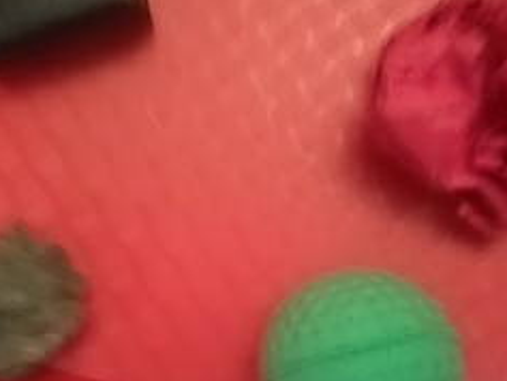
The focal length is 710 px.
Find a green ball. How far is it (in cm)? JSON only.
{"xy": [362, 369], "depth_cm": 14.0}
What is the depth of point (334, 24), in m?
0.17
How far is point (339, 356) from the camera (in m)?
0.14
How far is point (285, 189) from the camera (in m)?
0.17
